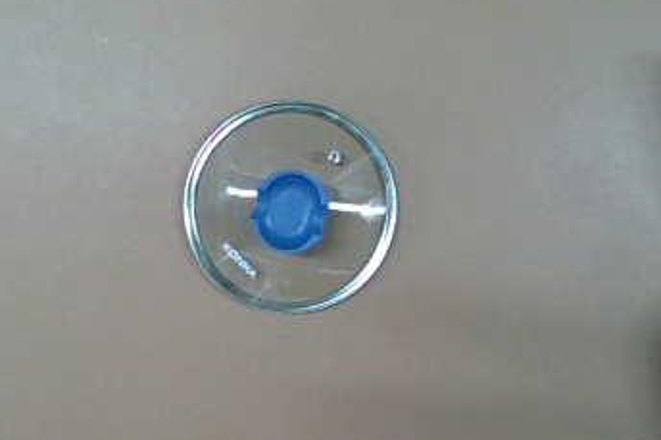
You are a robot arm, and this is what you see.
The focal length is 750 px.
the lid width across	17.2 centimeters
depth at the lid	55.5 centimeters
